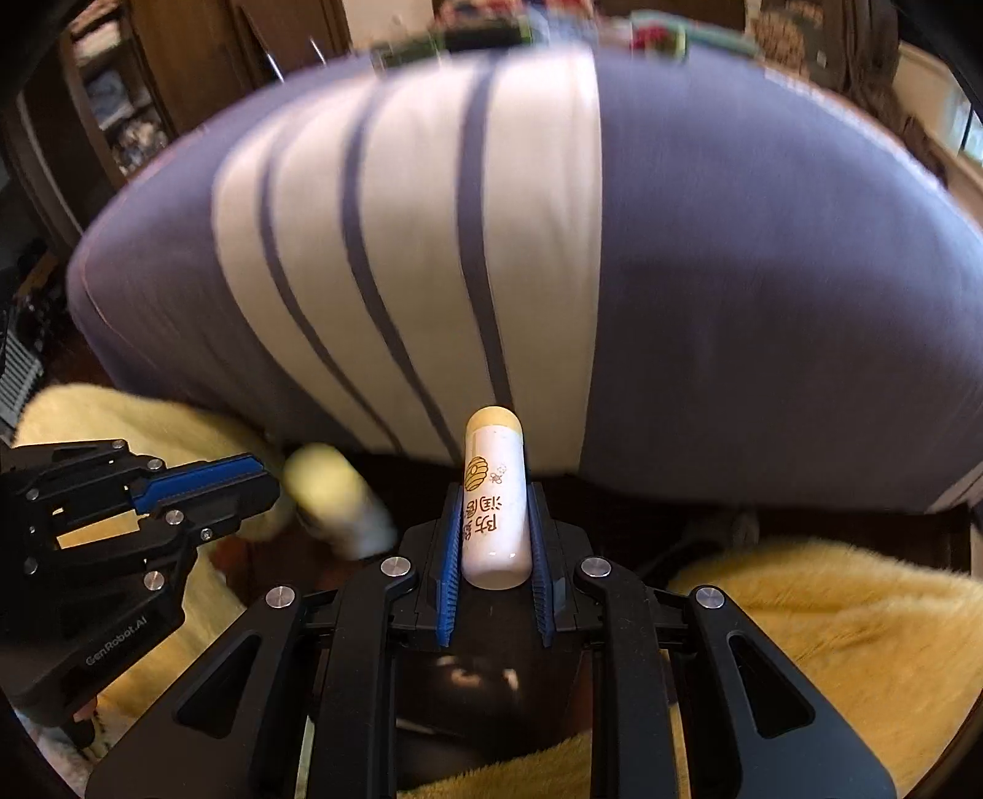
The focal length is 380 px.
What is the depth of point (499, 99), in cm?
11.3
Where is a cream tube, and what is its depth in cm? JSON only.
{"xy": [496, 558], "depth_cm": 9.2}
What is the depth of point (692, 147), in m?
0.10
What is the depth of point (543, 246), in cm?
12.4
